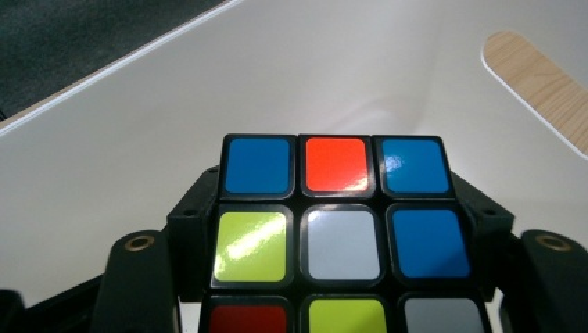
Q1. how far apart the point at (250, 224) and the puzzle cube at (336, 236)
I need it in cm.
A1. 2.0 centimetres

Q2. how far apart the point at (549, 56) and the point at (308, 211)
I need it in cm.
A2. 14.5 centimetres

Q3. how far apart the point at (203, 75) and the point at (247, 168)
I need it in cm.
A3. 6.0 centimetres

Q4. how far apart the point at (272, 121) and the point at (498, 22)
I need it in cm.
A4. 12.7 centimetres

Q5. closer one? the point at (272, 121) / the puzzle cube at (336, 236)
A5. the puzzle cube at (336, 236)

